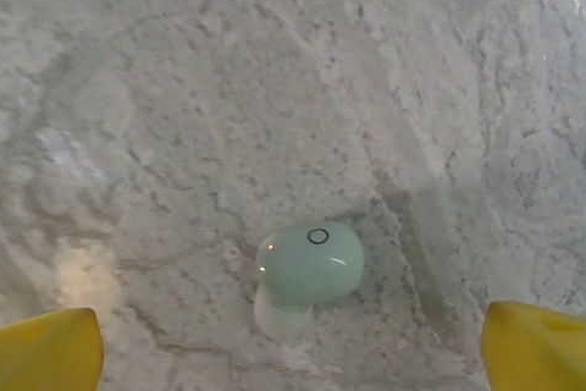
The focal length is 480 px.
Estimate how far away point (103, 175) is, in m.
0.100
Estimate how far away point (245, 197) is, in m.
0.102
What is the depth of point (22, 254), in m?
0.102
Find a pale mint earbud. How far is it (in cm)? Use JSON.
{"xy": [311, 264], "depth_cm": 10.0}
